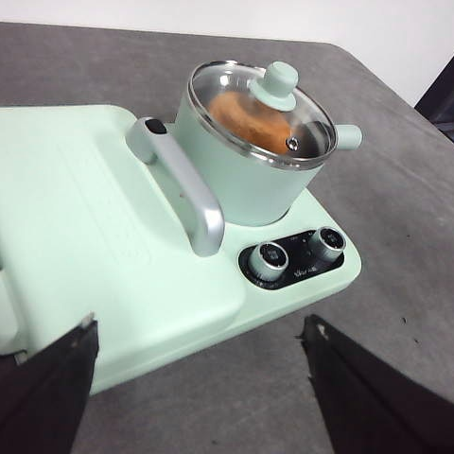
Q1. Is the lid to the right of the robot's fingers?
A1. Yes

Q2. Comparing the gripper with the mint-green knob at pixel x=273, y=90, is the gripper the one farther to the right?
A2. No

Q3. Should the gripper be moved down or up in the picture so that it moves away from the mint-green knob?
A3. Down

